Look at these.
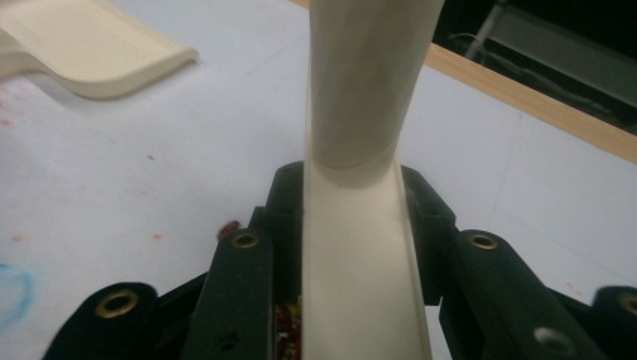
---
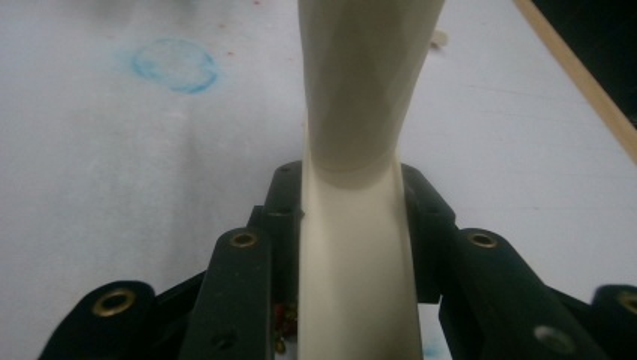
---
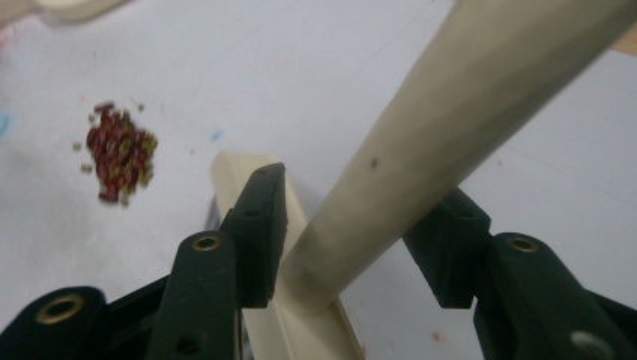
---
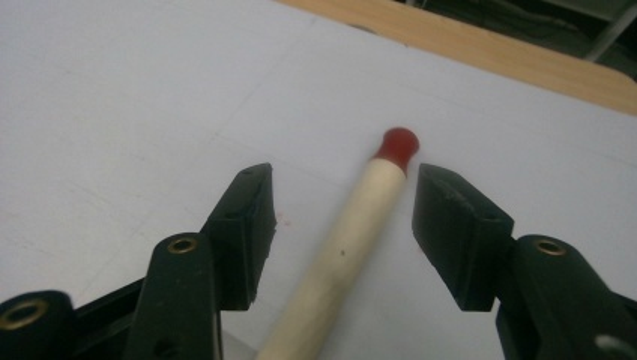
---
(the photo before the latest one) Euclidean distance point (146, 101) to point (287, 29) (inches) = 5.9
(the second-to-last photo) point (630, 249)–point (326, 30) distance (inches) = 11.3
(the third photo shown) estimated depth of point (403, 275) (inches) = 7.4
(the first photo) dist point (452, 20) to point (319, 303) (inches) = 69.8
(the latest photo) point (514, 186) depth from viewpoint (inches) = 7.7
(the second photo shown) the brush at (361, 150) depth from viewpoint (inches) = 3.5
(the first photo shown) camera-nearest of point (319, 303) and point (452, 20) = point (319, 303)
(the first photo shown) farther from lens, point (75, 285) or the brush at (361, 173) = point (75, 285)
